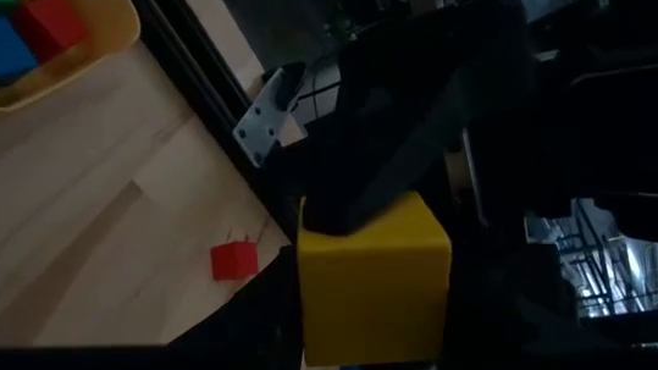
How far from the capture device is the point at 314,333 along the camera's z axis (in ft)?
0.265

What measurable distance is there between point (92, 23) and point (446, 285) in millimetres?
298

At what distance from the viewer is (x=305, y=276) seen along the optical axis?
7.7 cm

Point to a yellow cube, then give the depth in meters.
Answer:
[374, 280], 0.077 meters

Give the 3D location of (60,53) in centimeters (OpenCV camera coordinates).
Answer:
(-17.2, -8.4, 25.3)

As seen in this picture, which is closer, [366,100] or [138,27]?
[366,100]

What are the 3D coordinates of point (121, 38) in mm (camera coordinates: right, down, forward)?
(-143, -101, 272)

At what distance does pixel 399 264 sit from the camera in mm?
76

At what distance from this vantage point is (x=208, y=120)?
0.403 meters

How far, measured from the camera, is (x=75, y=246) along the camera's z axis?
9.93 inches

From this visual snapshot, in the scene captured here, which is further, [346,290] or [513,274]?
[513,274]

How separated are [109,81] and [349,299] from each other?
0.317 meters

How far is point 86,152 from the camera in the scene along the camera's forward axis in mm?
279

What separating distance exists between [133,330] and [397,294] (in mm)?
255

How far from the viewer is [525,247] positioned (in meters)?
0.133

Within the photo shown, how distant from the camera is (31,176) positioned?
0.792 feet

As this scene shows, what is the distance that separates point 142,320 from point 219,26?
13.71 inches
